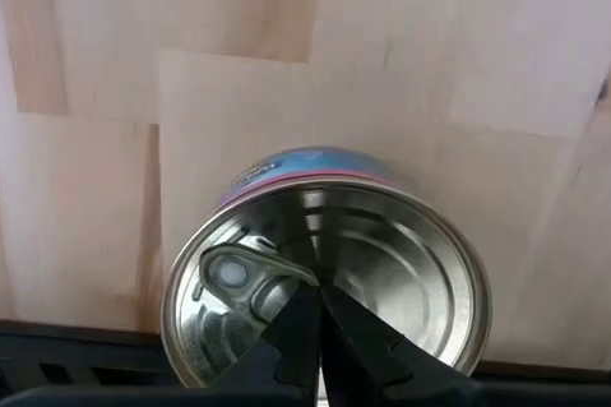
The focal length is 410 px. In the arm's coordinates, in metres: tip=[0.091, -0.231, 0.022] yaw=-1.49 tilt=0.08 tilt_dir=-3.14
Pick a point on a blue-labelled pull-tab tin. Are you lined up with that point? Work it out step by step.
Blue-labelled pull-tab tin: at (410, 294)
Going straight down, the gripper lands at: (316, 259)
Offset right in the picture: about 0.022 m
Offset up in the picture: about 0.006 m, after correcting for the viewing angle (in raw pixels, the point is below the landing spot)
Picture right, in the arm's axes = (cos(yaw), sin(yaw)) = (cos(-1.49), sin(-1.49)) = (0.081, -0.997)
Picture up, in the arm's axes = (-sin(yaw), cos(yaw)) = (0.997, 0.081)
Move = offset right * picture right + offset up * picture up = 0.022 * (0.081, -0.997) + 0.006 * (0.997, 0.081) = (0.008, -0.021) m
New position = tip + move = (0.091, -0.231) + (0.008, -0.021) = (0.099, -0.252) m
Length of the move = sqrt(0.008^2 + (-0.021)^2) = 0.022 m
Lined up (within 0.02 m)? 0.022 >= 0.02, so no
